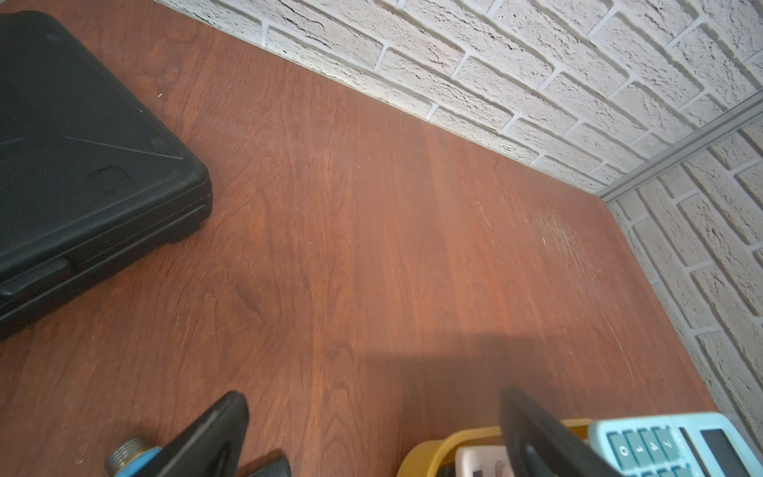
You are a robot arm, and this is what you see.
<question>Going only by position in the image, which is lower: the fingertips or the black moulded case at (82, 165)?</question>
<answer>the fingertips</answer>
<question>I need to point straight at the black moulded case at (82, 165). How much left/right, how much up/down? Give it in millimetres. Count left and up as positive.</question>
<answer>[+193, +54]</answer>
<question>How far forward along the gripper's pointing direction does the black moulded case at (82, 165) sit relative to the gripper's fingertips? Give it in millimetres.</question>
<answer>117</answer>
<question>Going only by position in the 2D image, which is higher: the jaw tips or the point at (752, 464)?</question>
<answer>the jaw tips</answer>
